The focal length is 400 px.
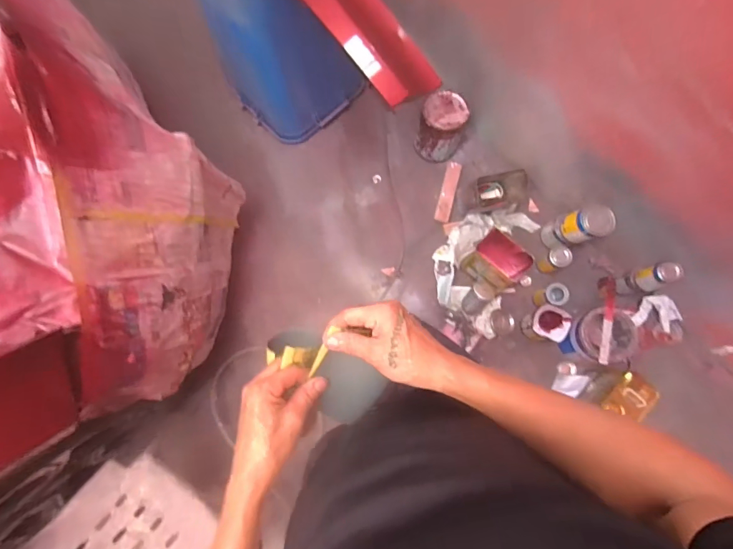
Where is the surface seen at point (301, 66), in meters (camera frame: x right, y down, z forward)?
(-0.187, -0.603, 1.168)

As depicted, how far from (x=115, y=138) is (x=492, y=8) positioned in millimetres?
1068

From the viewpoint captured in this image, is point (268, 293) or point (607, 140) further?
point (268, 293)

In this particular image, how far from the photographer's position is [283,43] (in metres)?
1.080

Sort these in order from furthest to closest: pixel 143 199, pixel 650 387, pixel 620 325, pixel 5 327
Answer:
pixel 620 325, pixel 650 387, pixel 143 199, pixel 5 327

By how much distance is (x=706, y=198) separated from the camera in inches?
40.44

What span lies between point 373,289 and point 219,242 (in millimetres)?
546

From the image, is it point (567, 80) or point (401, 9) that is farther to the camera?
point (401, 9)

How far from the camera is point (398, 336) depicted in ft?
1.357

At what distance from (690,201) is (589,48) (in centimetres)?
48.5

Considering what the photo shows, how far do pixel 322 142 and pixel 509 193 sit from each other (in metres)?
0.693

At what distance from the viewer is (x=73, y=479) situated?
1.075 metres

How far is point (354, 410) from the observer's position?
18.96 inches

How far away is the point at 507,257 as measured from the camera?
133.5 centimetres

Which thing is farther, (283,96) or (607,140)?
(283,96)

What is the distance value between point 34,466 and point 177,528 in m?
0.352

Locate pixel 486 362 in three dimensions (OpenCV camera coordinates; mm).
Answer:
(423, 310, 1426)

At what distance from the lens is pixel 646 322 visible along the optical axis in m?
1.395

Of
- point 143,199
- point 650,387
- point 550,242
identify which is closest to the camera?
point 143,199

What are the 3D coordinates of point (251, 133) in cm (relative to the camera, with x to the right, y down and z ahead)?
(-41.6, -51.1, 145.7)

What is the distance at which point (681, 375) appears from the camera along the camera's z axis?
54.18 inches

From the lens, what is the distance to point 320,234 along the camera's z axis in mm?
1446

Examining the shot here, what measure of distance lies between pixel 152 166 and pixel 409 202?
0.884m
